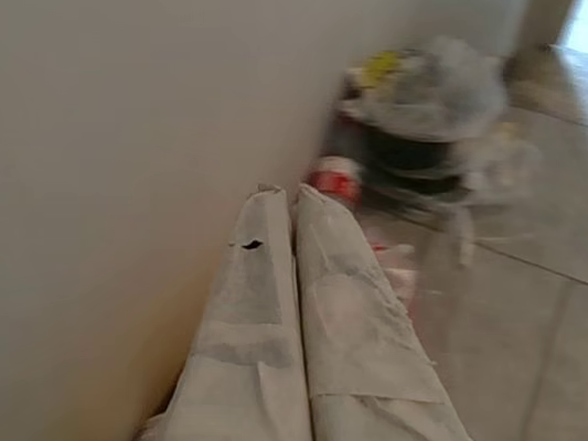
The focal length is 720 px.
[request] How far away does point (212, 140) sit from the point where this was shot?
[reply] 26.6 in
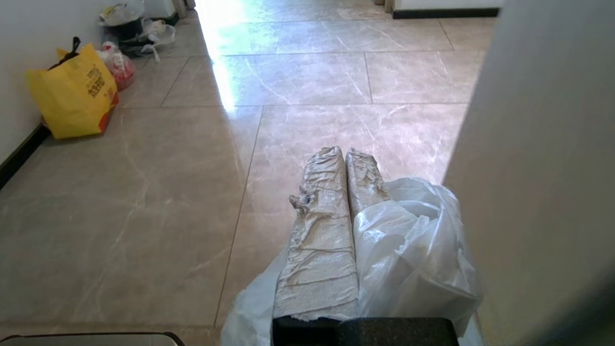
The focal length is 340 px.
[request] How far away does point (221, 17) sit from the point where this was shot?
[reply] 76.7 in
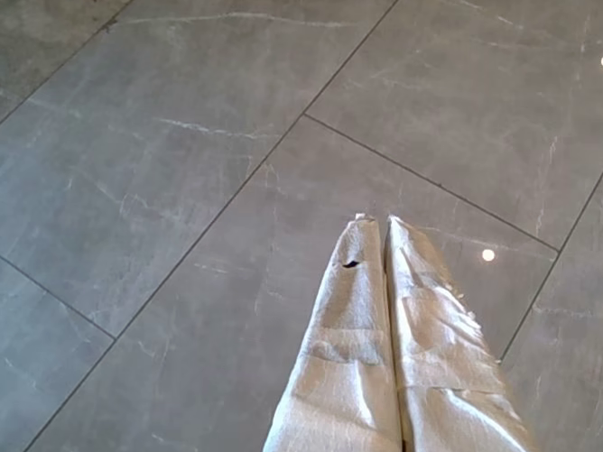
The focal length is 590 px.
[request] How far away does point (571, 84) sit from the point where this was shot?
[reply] 35.4 in
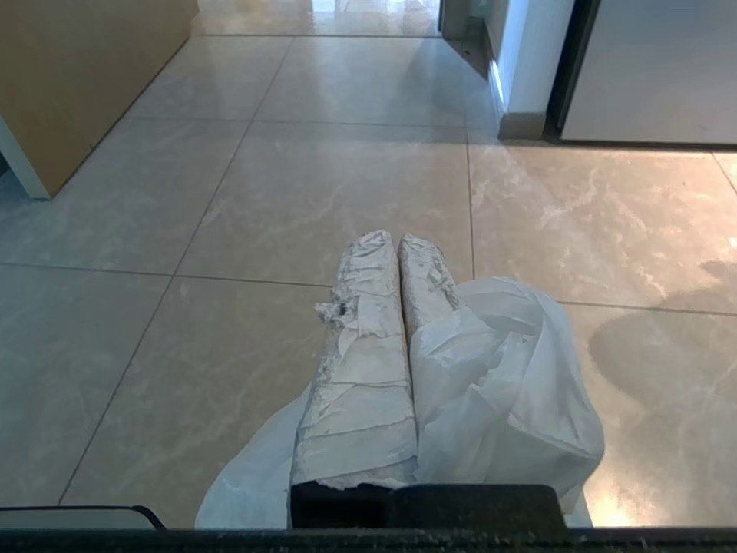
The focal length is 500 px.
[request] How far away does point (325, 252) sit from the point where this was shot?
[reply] 42.4 in
